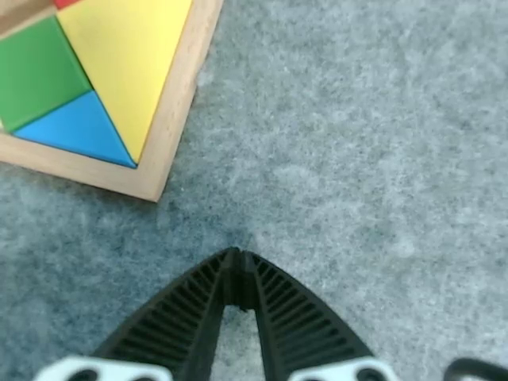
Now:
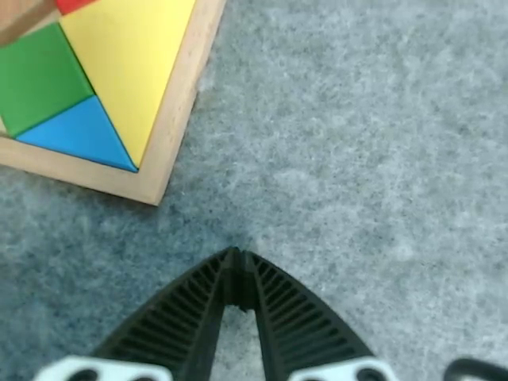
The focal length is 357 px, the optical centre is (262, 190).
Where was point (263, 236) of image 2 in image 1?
[263, 232]
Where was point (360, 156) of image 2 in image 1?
[361, 152]
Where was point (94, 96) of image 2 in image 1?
[91, 91]
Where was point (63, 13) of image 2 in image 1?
[58, 8]
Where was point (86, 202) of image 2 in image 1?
[84, 198]
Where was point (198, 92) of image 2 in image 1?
[197, 87]
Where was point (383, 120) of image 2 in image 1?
[384, 115]
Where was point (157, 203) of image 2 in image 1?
[156, 199]
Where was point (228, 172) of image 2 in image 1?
[227, 168]
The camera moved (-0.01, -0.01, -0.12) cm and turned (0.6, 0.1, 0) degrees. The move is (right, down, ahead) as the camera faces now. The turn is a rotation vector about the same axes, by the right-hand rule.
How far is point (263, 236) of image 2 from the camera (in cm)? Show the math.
Same point in image 1: (263, 232)
Lens distortion: small
Without the rotation = (263, 232) rotated by (-0.6, -0.1, 0) degrees = (262, 236)
Disparity in x = 262 − 263 = -1 px, too small to triangulate
Depth by eye ≈ 13.3 cm
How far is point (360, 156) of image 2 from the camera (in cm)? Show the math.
Same point in image 1: (361, 152)
Lens distortion: small
Without the rotation = (361, 152) rotated by (-0.6, -0.1, 0) degrees = (360, 156)
Disparity in x = 360 − 360 = 0 px, too small to triangulate
Depth by eye ≈ 13.9 cm
